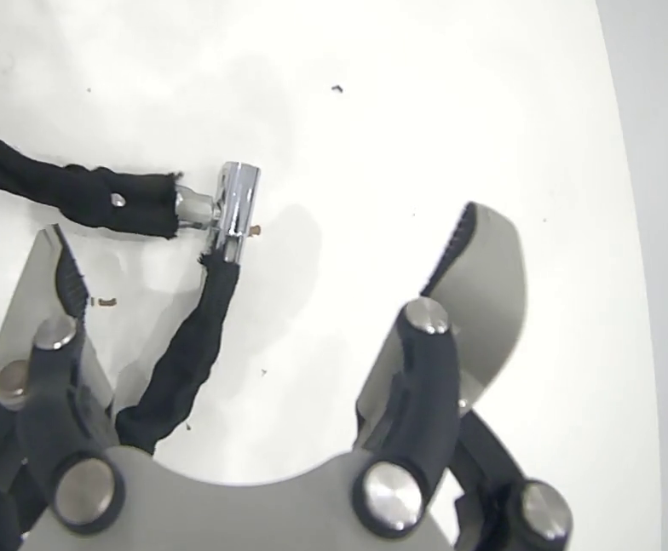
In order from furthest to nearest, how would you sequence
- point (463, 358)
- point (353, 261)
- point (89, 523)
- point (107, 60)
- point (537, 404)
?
point (537, 404), point (353, 261), point (107, 60), point (463, 358), point (89, 523)

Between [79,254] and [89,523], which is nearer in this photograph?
[89,523]

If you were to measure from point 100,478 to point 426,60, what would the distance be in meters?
0.266

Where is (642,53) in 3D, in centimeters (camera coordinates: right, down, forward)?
(27.4, -19.4, 37.5)

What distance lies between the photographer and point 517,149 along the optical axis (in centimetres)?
29.2

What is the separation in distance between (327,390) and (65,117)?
0.198m

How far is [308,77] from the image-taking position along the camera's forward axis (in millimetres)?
213

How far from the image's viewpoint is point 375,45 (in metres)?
0.231

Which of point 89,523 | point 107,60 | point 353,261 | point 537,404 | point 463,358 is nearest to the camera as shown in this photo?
point 89,523

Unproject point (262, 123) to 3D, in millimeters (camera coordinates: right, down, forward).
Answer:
(-38, -78, 204)

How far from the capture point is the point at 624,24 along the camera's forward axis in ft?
1.166

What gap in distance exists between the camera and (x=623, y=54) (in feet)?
1.170

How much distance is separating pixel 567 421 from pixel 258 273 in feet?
0.887

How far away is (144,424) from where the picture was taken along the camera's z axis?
0.568 ft

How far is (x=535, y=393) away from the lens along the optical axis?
1.067ft

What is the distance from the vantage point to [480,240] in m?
0.093

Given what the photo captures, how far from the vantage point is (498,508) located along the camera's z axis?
0.265 feet

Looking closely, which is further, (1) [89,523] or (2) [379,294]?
(2) [379,294]

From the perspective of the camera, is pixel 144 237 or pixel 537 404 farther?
pixel 537 404

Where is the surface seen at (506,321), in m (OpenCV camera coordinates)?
(0.033, 0.009, 0.090)

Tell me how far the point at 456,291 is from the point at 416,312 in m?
0.011

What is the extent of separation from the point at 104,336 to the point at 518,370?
0.885 ft

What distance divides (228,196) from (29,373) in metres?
0.130
